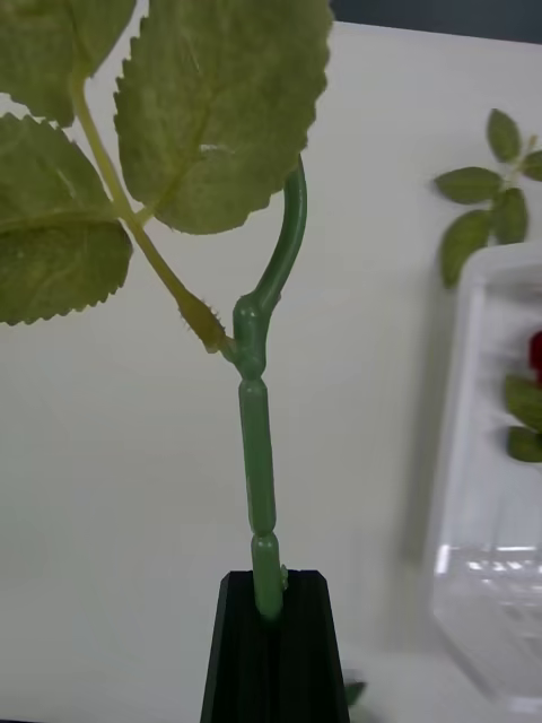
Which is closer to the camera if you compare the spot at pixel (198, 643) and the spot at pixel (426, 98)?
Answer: The spot at pixel (426, 98)
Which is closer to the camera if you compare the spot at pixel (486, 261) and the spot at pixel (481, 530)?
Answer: The spot at pixel (486, 261)
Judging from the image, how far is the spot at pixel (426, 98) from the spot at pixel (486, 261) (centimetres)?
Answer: 15.5 centimeters
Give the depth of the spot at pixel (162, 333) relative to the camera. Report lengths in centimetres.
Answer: 42.0 centimeters
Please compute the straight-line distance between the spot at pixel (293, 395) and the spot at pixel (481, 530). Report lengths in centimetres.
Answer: 23.9 centimeters
